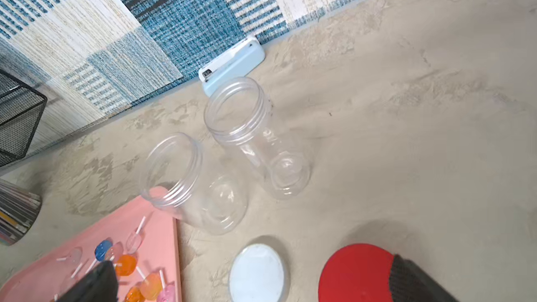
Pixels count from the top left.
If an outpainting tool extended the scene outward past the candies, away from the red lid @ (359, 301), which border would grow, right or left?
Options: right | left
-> left
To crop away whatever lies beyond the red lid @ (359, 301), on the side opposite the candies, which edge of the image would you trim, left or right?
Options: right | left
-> right
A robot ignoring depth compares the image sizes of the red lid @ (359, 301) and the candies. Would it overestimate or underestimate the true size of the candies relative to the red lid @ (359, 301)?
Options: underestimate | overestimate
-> underestimate
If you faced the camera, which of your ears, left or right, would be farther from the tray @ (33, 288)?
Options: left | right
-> left
